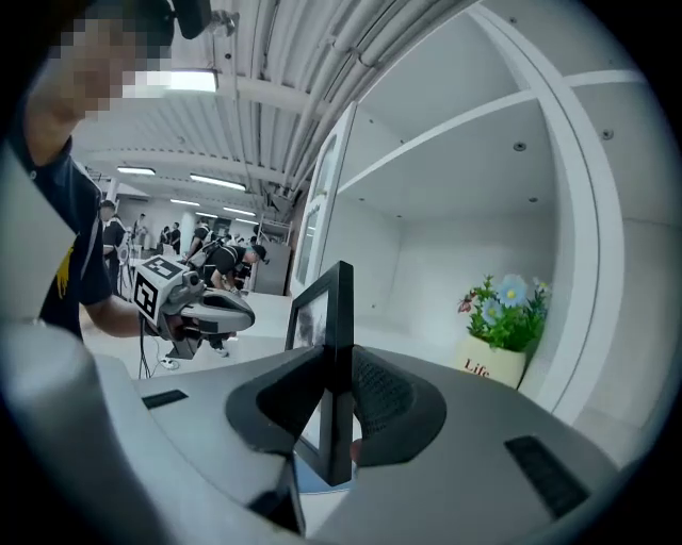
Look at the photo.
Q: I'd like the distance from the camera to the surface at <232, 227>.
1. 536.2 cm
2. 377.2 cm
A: 2
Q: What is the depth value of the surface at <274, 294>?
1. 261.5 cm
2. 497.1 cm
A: 1
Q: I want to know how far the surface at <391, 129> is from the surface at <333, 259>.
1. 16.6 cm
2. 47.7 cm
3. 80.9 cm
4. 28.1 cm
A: 2
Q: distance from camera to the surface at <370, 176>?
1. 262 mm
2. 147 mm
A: 1
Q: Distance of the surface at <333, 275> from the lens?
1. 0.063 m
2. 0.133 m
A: 2
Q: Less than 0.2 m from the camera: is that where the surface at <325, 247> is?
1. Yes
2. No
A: 2
